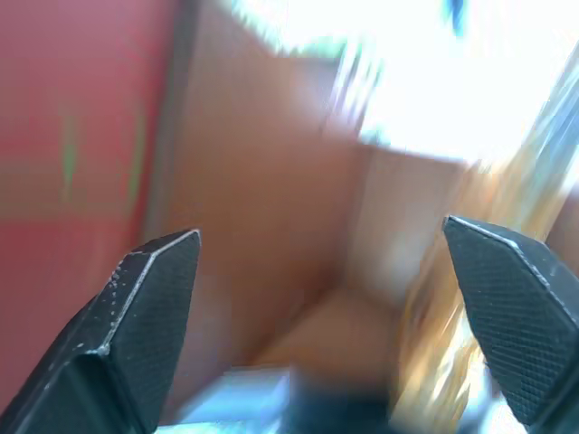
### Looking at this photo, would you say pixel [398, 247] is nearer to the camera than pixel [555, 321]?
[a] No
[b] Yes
a

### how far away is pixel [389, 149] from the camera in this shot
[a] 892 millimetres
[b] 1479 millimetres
a

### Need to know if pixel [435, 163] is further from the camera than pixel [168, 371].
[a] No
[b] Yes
b

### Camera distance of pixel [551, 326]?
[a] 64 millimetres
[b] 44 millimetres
a

